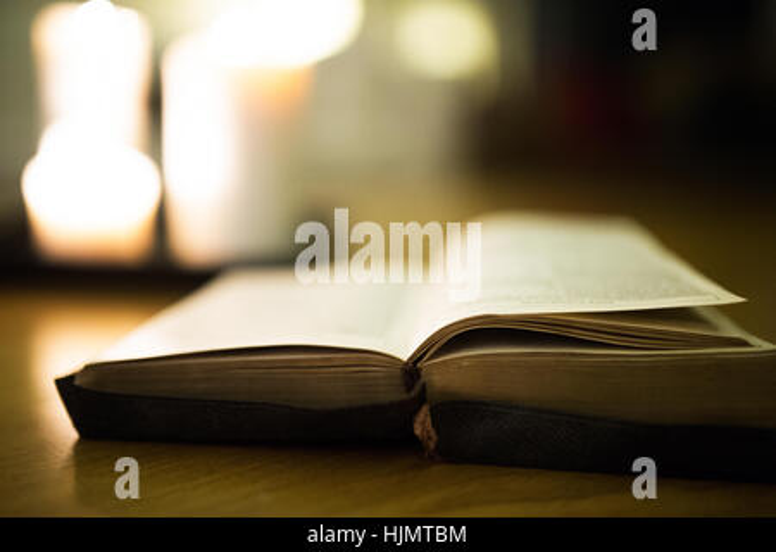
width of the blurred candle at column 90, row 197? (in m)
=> Approximately 0.078 meters.
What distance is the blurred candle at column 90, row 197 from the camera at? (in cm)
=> Approximately 70.2 centimeters.
